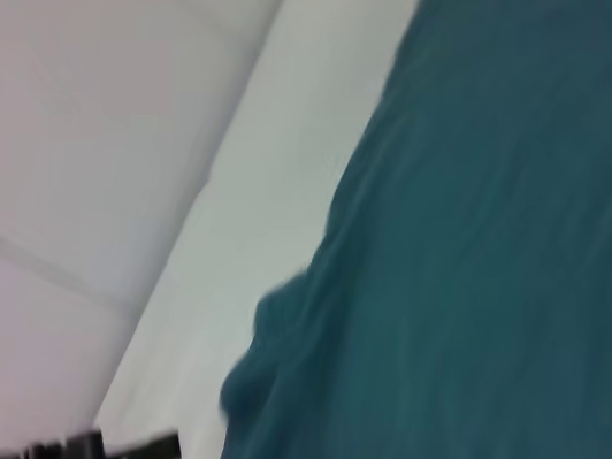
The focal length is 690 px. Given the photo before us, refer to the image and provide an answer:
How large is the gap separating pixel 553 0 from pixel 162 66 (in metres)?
0.568

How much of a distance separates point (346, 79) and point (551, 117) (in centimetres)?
30.7

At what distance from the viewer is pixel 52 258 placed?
33.32 inches

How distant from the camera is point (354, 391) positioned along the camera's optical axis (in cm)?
45.9

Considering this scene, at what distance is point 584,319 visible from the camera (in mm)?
347

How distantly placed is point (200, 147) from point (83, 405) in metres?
0.360

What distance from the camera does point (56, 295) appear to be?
2.785ft

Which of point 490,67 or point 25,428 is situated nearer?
point 490,67

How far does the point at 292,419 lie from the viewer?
493 mm

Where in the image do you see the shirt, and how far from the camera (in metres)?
(505, 268), 0.405 metres

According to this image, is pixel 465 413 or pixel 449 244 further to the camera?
pixel 449 244

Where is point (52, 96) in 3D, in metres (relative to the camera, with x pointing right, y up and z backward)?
(-0.302, 0.159, -0.854)

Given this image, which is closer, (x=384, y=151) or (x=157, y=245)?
(x=384, y=151)

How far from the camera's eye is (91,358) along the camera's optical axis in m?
0.870

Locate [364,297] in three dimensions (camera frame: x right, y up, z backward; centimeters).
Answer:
(4.2, -4.9, -50.2)

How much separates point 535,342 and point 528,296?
29 mm

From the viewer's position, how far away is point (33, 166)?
0.840 meters

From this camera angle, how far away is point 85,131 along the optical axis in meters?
0.873
